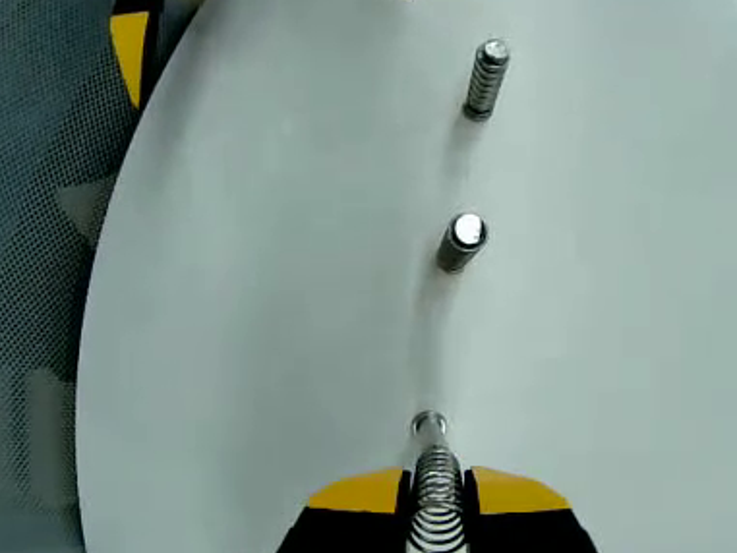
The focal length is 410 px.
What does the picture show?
A gripper with yellow and black fingers is at a pale, round-edged surface where metal pieces with coiled springs stand in a row.

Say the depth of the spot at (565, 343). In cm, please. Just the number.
19

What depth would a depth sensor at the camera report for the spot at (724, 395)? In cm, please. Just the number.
17

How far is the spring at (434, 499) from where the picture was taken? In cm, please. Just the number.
10

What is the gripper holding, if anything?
It has a coiled metal spring between its fingers.

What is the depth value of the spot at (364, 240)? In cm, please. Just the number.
21

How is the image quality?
The image is evenly lit but somewhat soft and low in detail.

